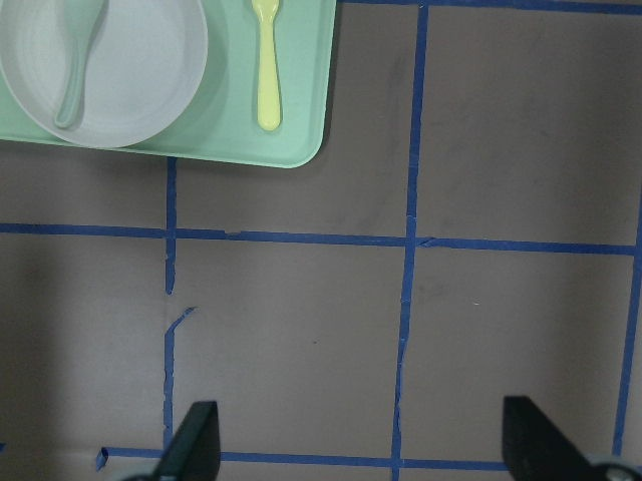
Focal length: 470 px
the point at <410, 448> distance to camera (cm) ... 49
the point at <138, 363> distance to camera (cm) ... 49
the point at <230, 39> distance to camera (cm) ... 45
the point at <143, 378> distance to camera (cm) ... 49
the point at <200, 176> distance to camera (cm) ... 47
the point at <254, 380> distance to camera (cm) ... 49
